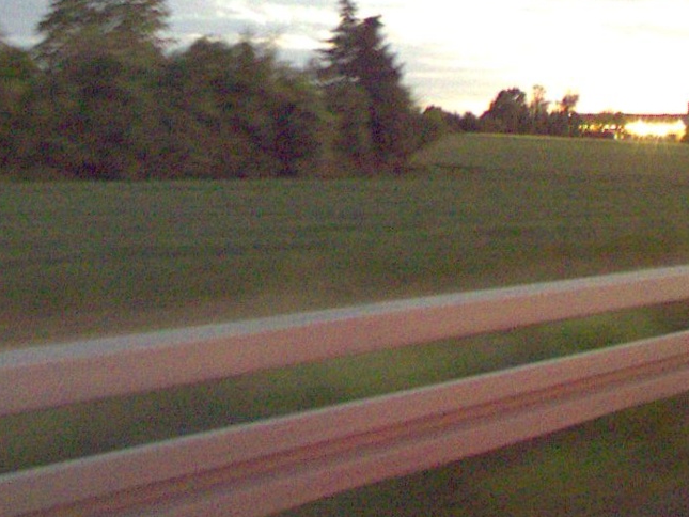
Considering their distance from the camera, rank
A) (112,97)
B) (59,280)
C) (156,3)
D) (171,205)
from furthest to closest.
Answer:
(156,3) → (112,97) → (171,205) → (59,280)

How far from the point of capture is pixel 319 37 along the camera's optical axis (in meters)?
60.3

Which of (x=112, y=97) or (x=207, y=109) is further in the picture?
(x=207, y=109)

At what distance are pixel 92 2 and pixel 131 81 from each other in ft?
77.7

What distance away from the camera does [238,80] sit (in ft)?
159

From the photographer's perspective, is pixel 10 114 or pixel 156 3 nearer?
pixel 10 114

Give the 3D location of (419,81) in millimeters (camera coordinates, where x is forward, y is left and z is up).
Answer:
(59679, -4038, 9455)

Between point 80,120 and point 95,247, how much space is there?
88.3 ft

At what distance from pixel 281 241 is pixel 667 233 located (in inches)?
463

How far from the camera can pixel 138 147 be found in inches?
1701

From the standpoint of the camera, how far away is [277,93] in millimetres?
48602

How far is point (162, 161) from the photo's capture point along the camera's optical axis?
44074 millimetres

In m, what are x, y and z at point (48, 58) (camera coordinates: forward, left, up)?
(57.26, 16.53, 10.76)

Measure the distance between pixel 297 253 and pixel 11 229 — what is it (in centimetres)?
502

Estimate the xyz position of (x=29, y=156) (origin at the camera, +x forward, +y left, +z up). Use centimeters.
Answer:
(4017, 1232, 380)

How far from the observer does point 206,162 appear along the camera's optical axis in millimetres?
46717

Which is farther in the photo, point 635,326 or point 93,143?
point 93,143

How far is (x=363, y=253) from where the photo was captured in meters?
19.2

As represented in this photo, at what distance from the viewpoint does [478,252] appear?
822 inches

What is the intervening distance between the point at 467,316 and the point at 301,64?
139 feet

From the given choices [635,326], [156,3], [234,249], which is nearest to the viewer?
[635,326]

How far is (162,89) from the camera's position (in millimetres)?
45338

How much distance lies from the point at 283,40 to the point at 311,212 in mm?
25107
